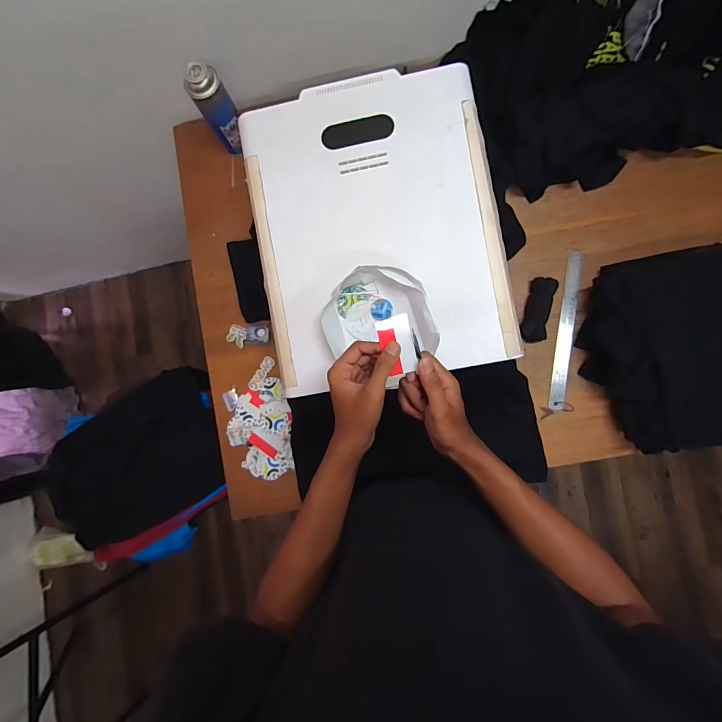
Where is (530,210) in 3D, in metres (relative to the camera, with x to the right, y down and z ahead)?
(0.351, -0.312, 0.733)

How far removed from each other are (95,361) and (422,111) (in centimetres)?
178.5

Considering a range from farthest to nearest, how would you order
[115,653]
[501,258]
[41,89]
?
[115,653], [41,89], [501,258]

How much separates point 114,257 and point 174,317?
15.36 inches

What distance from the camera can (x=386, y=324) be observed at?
416 mm

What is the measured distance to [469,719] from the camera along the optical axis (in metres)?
0.35

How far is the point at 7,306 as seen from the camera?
1.72 meters

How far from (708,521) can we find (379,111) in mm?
1948

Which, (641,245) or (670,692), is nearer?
(670,692)

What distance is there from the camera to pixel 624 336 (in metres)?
0.66

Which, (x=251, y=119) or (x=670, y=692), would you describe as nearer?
(x=670, y=692)

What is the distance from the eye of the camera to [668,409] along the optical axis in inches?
24.92

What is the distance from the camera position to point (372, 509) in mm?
430

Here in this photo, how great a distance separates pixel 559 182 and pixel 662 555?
155.4cm

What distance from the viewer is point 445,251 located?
56.8cm

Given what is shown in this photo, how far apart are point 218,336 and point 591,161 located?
83.6 centimetres

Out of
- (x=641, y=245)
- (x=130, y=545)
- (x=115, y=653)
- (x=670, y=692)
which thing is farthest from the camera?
(x=115, y=653)

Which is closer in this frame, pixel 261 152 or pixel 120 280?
pixel 261 152

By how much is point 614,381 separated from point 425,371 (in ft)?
1.65

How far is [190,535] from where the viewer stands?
3.351 feet

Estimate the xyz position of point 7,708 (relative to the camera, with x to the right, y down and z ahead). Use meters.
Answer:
(-1.289, 1.270, 1.291)

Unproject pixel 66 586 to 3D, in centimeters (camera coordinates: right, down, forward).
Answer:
(-132.0, 101.0, 158.8)

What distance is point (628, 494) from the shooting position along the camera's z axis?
1.45m
